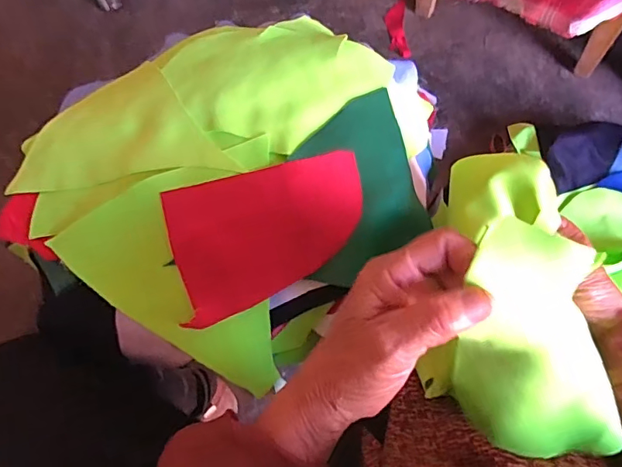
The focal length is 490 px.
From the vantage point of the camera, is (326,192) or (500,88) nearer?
(326,192)

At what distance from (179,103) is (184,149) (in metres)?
0.05

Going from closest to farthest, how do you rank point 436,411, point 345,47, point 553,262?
point 553,262, point 436,411, point 345,47

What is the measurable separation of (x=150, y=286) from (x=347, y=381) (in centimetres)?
19.8

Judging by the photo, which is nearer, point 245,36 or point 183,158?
point 183,158

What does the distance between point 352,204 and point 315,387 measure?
170 mm

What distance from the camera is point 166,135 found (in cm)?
40.6

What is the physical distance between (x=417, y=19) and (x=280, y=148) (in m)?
0.79

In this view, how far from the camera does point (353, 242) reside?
0.40m

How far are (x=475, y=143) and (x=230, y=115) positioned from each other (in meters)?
0.64

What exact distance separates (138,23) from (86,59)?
13.7cm

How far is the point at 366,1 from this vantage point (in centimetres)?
106.0

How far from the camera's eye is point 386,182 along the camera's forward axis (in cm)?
40.0

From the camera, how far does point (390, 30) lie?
1030mm

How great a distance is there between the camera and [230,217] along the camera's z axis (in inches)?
14.89

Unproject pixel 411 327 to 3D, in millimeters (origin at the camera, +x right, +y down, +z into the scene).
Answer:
(47, 44, 231)

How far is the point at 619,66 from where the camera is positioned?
921 millimetres

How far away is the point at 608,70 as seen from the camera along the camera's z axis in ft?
3.08

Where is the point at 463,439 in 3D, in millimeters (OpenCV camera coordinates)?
(110, 148, 358)

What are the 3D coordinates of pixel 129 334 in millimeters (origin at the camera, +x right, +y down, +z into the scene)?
(-153, 85, 434)

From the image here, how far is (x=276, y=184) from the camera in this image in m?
0.39

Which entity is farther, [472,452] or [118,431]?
[118,431]

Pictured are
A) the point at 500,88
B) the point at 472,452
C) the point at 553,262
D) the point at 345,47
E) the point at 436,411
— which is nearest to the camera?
the point at 553,262
